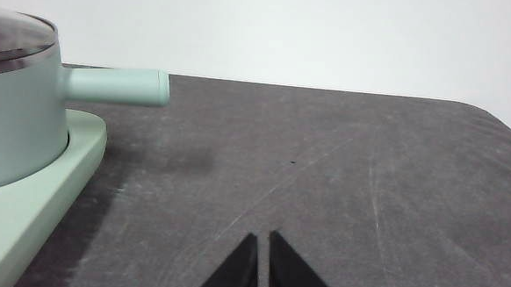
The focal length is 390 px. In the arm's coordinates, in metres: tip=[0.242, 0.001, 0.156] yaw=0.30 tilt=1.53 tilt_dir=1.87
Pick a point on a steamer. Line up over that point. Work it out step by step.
Steamer: pixel (13, 109)
Going straight down, the gripper lands: below the picture
Gap right in the picture: about -0.166 m
Gap up in the picture: about 0.153 m
Picture right, in the arm's axes = (cos(yaw), sin(yaw)) = (cos(0.30), sin(0.30)) = (0.955, 0.296)
Picture up, in the arm's axes = (-sin(yaw), cos(yaw)) = (-0.296, 0.955)
Move = gap right * picture right + gap up * picture up = -0.166 * (0.955, 0.296) + 0.153 * (-0.296, 0.955) = (-0.204, 0.097) m
New position = tip + move = (0.242, 0.001) + (-0.204, 0.097) = (0.038, 0.098) m
Length of the move = sqrt((-0.204)^2 + 0.097^2) = 0.226 m
Lined up already (within 0.02 m)? 0.226 >= 0.02, so no
